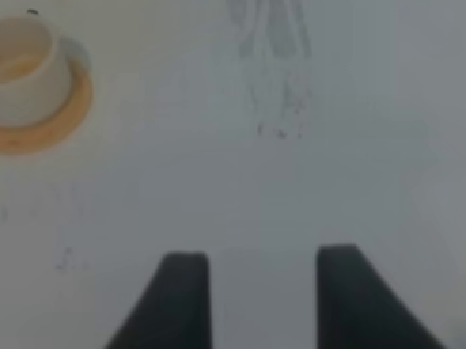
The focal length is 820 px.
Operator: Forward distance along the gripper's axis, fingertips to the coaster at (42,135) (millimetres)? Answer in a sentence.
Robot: Along the tool axis, the coaster at (42,135) sits beyond the tool tip by 280 mm.
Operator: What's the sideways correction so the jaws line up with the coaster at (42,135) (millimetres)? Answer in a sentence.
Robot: The lateral move that lines the hand up with the coaster at (42,135) is 96 mm left.
